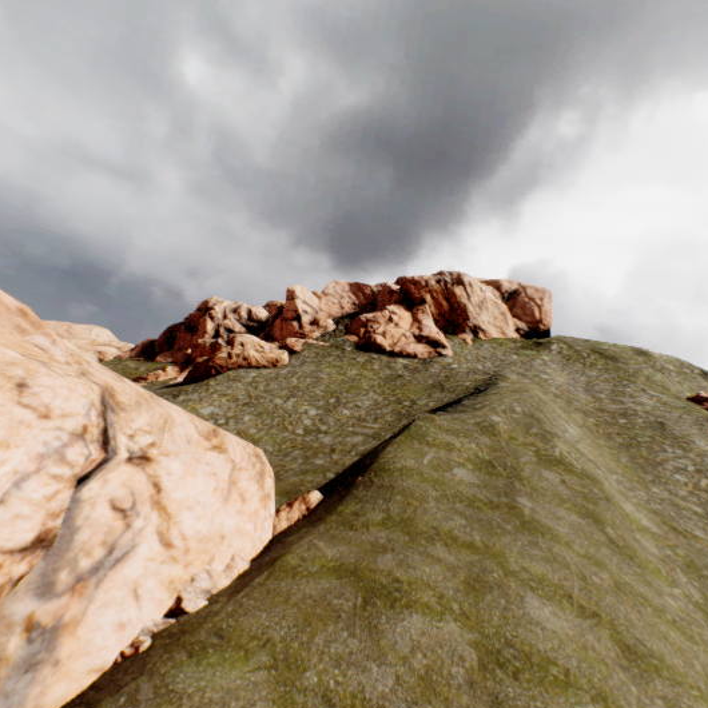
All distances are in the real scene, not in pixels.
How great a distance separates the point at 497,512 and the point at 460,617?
6.13m

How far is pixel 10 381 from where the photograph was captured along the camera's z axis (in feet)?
29.2

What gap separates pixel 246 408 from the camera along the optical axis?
3866cm

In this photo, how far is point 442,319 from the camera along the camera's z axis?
62.4 meters

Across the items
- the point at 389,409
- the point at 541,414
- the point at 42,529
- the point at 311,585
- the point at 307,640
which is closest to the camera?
the point at 42,529

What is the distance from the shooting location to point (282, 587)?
1162cm

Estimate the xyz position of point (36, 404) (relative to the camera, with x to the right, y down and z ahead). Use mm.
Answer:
(-6282, 1006, 8970)

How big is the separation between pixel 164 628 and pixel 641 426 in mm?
37392

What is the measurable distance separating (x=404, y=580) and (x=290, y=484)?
14972 millimetres

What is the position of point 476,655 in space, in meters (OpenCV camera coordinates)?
(2.77, 6.78, 9.48)

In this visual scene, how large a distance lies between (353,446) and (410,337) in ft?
95.6

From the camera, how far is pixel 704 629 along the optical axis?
1340cm

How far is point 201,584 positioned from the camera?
12.6 m

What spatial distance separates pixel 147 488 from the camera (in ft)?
39.9

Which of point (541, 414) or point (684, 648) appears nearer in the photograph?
point (684, 648)

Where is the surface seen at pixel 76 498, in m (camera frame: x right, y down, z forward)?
(-6.46, 3.41, 10.51)

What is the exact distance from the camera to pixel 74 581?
10052 mm

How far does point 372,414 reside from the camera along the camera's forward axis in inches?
1473

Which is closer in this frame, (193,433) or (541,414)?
(193,433)

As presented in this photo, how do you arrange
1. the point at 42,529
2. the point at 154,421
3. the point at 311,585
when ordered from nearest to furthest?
the point at 42,529 → the point at 311,585 → the point at 154,421

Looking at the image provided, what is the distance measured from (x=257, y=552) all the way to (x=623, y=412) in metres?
36.5

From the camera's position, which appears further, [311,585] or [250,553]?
[250,553]

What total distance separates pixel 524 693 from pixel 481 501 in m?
8.27
